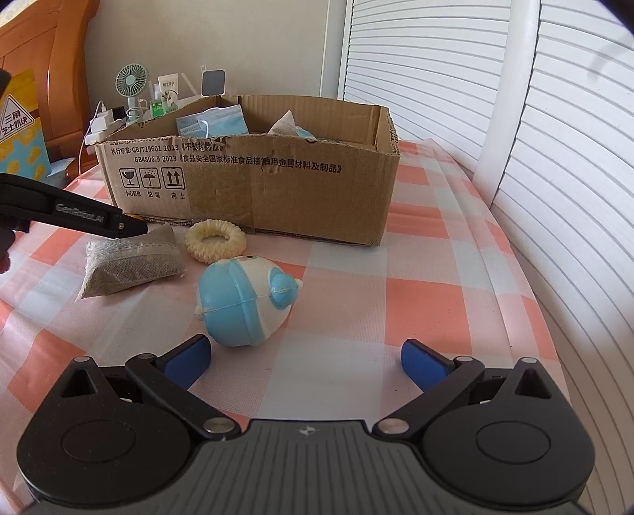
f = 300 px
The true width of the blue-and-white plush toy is 4.5 centimeters.
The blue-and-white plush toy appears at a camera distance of 12.7 centimeters.
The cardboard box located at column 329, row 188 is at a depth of 18.9 centimeters.
